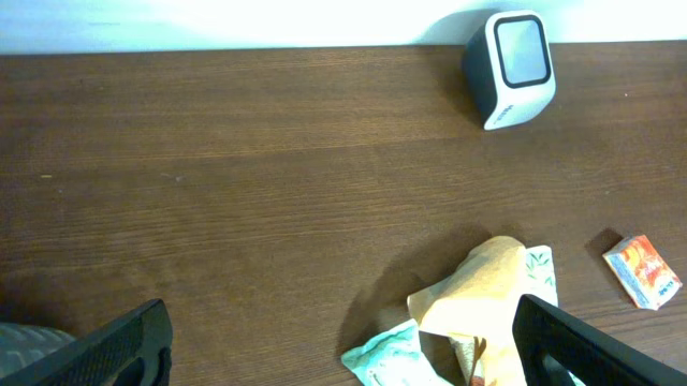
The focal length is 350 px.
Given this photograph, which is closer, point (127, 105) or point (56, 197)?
point (56, 197)

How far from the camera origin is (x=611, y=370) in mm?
62

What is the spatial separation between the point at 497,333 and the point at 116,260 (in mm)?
384

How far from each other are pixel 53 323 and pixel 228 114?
0.269 m

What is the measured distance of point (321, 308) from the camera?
364mm

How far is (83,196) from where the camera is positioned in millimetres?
358

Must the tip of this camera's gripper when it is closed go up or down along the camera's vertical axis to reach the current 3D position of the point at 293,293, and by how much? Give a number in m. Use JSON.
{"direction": "down", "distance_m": 0.070}

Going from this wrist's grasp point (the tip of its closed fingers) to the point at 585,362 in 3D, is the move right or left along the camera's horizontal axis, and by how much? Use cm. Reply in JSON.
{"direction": "right", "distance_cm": 4.8}

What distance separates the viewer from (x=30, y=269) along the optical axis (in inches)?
12.95

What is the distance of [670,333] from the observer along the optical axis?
425 millimetres

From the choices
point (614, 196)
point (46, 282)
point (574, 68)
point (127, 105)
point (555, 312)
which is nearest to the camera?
point (555, 312)

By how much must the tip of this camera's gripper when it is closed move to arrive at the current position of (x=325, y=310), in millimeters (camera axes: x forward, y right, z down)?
(269, -19, 88)

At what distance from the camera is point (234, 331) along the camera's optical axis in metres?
0.343

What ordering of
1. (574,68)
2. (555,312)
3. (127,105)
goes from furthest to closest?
(574,68) > (127,105) > (555,312)

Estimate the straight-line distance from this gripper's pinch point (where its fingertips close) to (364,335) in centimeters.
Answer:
29.2

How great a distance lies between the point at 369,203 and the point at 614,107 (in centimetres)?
42.8

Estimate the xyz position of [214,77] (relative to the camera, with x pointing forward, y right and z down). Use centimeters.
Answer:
(42.6, -16.0, -14.3)

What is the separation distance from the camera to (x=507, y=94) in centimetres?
41.5

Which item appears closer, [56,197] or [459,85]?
[56,197]

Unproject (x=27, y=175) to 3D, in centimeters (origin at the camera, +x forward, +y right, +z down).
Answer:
(35.5, -32.7, -1.9)

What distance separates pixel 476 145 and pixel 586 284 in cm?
21.9

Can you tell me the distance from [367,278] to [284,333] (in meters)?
0.103

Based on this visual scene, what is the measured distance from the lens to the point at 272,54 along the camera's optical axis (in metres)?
0.451

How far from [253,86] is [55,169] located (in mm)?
230

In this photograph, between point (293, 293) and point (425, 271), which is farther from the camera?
point (425, 271)

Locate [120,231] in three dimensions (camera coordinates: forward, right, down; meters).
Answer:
(0.353, -0.229, 0.038)

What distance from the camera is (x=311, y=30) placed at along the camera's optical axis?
1.441 ft
